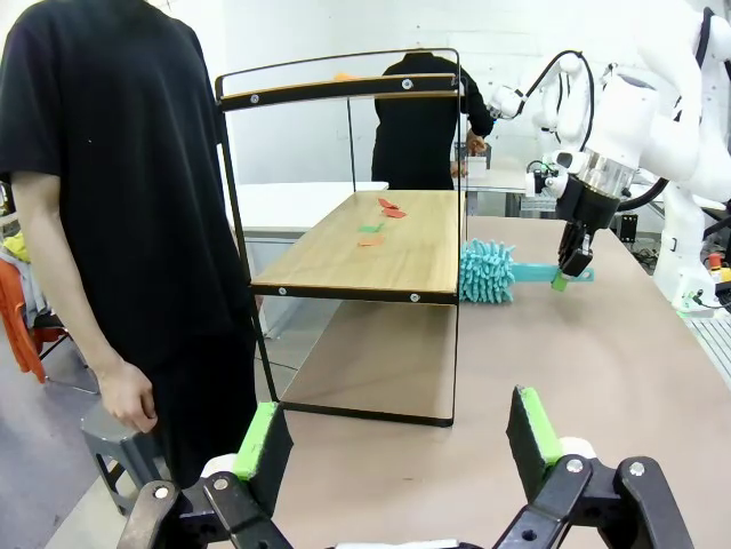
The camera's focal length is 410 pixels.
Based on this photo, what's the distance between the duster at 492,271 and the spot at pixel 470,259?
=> The spot at pixel 470,259 lies at a distance from the duster at 492,271 of about 1.6 in.
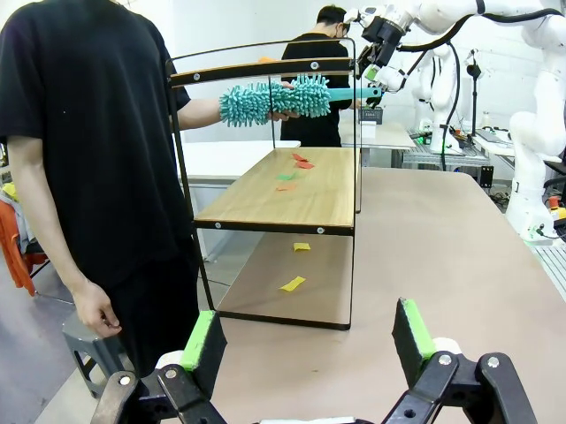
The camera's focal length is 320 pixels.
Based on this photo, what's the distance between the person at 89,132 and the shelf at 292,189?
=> The shelf at 292,189 lies at a distance from the person at 89,132 of about 14.0 in.
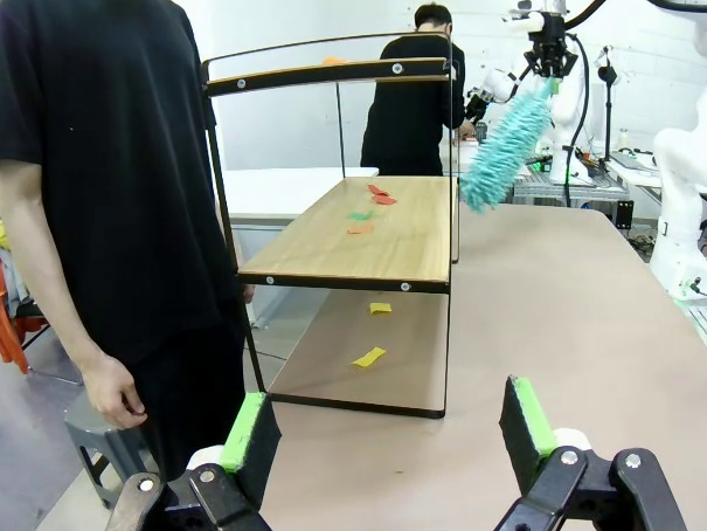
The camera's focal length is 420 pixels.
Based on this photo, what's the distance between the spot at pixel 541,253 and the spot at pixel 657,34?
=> The spot at pixel 657,34 lies at a distance from the spot at pixel 541,253 of about 135.5 in.
